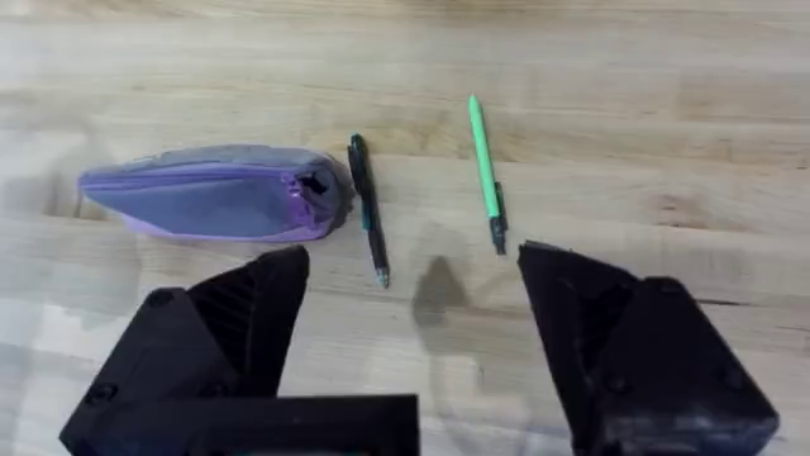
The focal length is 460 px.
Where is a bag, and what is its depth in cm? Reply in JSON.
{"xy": [217, 191], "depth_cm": 36.5}
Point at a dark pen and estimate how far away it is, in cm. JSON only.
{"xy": [368, 227], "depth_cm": 42.1}
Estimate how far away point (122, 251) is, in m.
0.472
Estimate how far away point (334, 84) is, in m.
0.454
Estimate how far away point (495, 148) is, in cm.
41.6
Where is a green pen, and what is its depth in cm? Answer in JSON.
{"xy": [485, 171], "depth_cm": 40.7}
